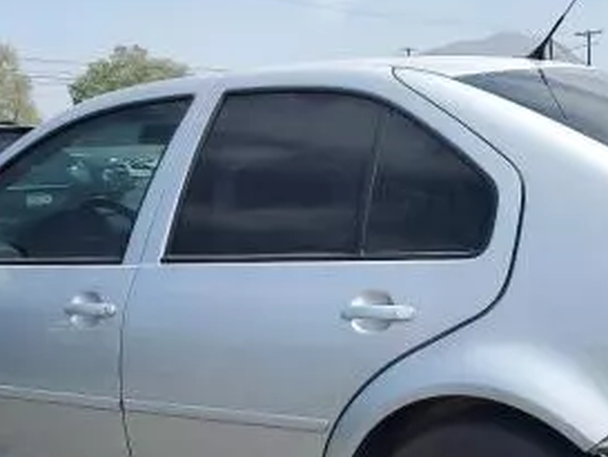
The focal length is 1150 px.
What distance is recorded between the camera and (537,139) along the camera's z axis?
2770mm

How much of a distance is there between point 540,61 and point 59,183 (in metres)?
1.61

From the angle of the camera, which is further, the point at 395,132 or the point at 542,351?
the point at 395,132

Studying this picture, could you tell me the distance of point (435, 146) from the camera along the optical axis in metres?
2.94

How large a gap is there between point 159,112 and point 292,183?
639mm

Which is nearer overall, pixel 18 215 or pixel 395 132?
pixel 395 132

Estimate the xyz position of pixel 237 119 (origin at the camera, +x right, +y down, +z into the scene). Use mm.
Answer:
(-190, -315, 3414)

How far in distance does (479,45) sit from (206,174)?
1131 millimetres

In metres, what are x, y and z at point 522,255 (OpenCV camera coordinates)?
(0.51, 0.06, 2.66)

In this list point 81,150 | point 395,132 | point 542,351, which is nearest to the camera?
point 542,351

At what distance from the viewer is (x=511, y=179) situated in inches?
108

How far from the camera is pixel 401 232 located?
2.92 metres

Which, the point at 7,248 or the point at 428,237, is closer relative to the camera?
the point at 428,237

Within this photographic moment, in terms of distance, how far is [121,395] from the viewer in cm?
336

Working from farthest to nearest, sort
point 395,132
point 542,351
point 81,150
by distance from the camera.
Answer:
point 81,150 > point 395,132 > point 542,351

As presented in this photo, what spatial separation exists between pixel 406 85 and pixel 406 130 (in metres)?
0.14

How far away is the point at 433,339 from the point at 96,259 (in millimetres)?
1264

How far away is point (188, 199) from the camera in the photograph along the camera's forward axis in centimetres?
340

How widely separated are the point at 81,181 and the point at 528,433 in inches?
73.1

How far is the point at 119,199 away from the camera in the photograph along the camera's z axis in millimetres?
3641

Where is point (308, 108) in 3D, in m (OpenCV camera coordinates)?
(0.02, -0.33, 3.26)

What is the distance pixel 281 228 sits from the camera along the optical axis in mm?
3163

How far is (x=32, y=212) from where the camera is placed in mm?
3902
